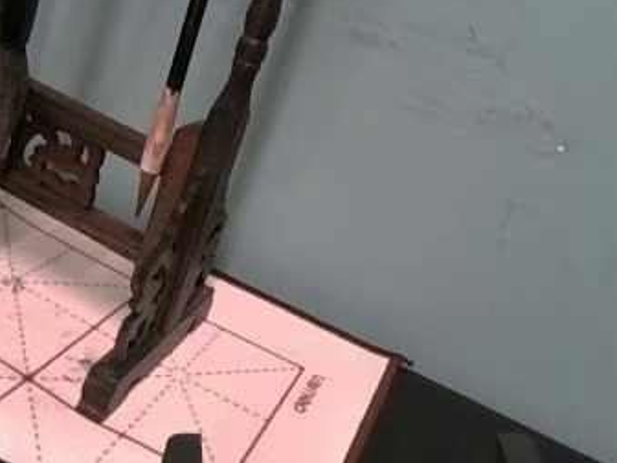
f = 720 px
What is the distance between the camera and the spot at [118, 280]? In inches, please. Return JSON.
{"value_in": 15.9}
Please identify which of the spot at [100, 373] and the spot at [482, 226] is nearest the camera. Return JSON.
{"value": "spot at [100, 373]"}
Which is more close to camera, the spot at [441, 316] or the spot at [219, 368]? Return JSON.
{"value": "spot at [219, 368]"}
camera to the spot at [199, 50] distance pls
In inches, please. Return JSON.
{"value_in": 16.4}
